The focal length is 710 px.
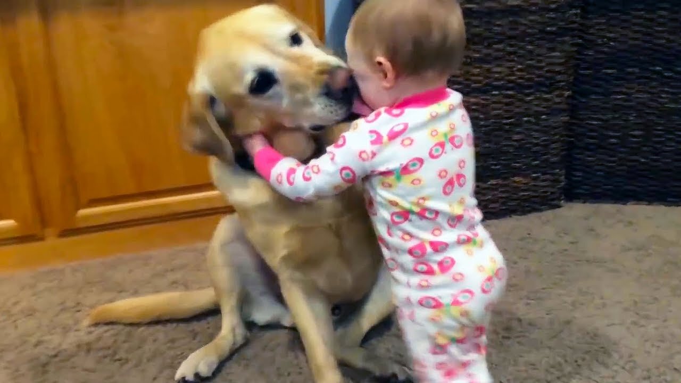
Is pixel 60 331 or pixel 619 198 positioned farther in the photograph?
pixel 619 198

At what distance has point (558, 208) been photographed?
6.16ft

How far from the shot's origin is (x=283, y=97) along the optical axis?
1.08m

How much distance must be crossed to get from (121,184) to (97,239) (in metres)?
0.16

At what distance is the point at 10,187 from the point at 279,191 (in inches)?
33.5

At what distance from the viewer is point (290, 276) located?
3.88 ft

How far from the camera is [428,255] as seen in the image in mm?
991

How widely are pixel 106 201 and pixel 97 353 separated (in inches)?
18.7

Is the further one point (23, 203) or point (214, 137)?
point (23, 203)

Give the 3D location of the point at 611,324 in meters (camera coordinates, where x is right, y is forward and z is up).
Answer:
(0.53, 1.37, -0.26)

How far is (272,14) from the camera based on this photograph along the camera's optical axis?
1.12m

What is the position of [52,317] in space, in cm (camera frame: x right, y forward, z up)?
(-60, 148, -27)

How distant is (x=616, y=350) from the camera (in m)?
1.29

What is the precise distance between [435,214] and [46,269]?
1.11 metres

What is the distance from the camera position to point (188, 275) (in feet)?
5.34

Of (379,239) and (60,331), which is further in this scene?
(60,331)

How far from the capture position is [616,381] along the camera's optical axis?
47.6 inches

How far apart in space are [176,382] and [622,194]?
1273mm

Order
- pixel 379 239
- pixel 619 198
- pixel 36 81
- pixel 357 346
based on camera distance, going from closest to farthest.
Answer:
pixel 379 239 → pixel 357 346 → pixel 36 81 → pixel 619 198

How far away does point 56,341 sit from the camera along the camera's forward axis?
1.39m

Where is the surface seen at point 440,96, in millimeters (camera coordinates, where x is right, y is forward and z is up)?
(138, 973, 131)

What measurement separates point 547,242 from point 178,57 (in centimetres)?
97

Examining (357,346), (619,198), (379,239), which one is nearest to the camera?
(379,239)
